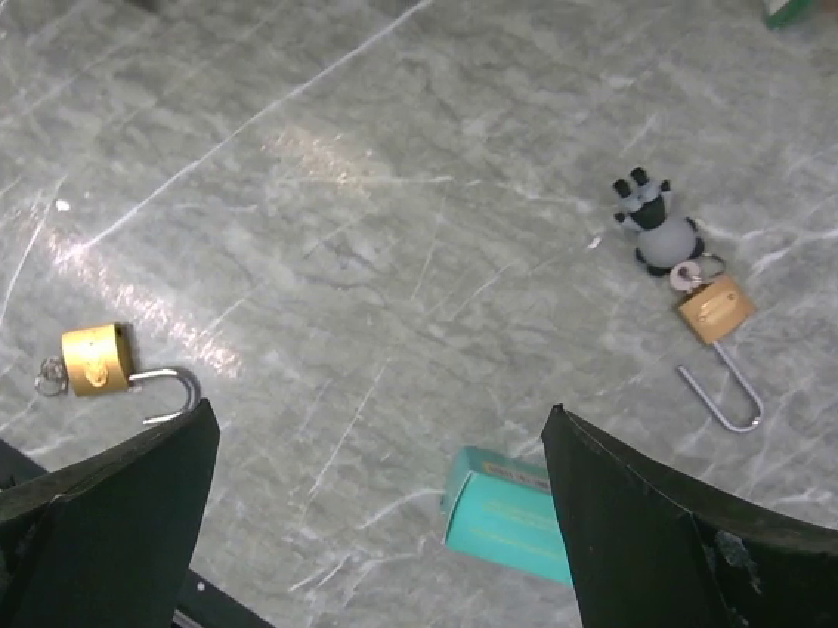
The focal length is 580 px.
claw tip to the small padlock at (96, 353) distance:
23cm
